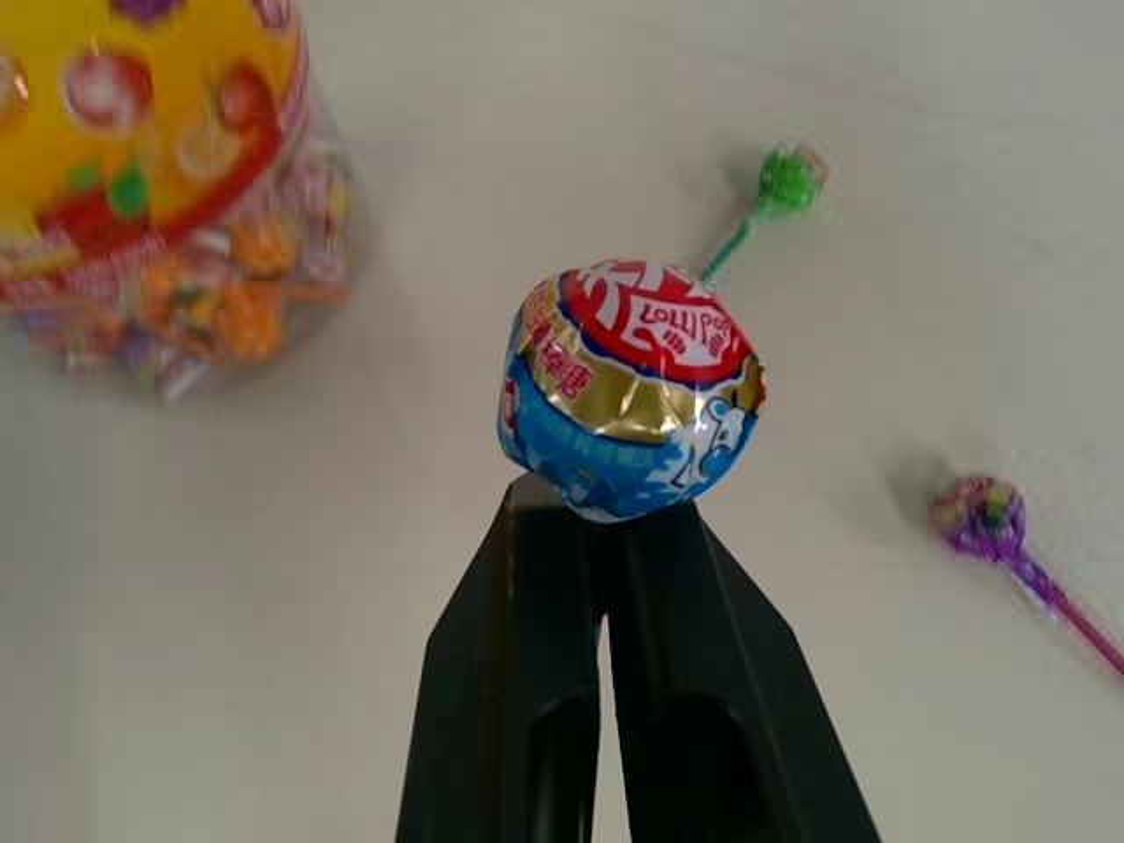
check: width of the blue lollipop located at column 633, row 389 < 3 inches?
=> Yep.
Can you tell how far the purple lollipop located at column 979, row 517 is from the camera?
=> Roughly 0.200 metres.
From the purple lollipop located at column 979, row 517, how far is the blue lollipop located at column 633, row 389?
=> Roughly 0.179 metres.
